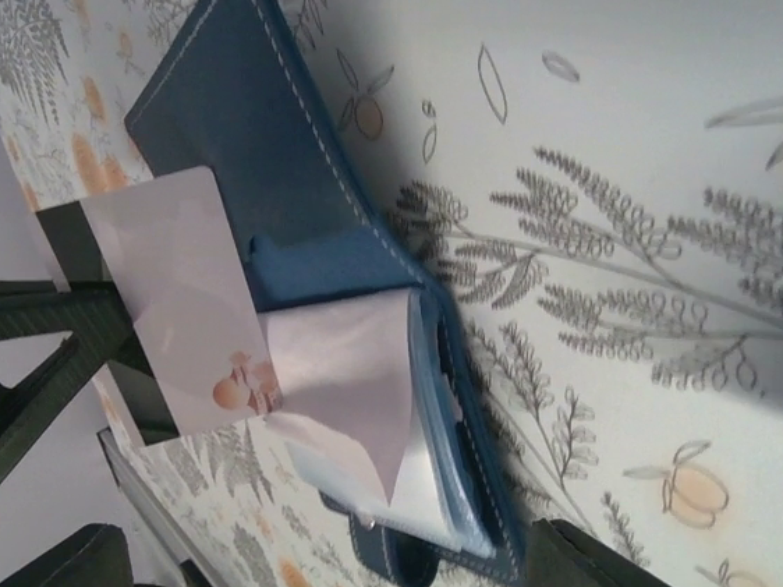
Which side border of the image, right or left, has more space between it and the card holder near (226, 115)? Right
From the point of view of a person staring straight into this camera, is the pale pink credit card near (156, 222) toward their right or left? Right
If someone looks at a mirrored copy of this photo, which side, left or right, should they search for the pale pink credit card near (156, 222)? Right
